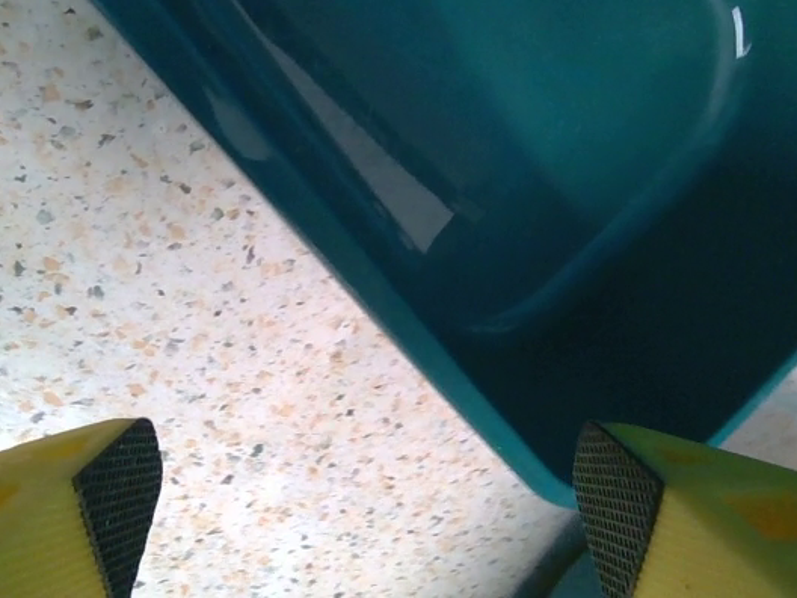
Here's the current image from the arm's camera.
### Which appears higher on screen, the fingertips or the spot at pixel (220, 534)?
The fingertips are higher in the image.

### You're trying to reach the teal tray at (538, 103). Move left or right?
Confirmed: right.

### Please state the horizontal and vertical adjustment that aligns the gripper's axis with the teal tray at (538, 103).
It's 4.6 centimeters right and 3.2 centimeters up.

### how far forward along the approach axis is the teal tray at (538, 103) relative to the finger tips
9.3 centimeters more.

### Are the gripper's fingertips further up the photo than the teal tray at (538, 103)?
No.

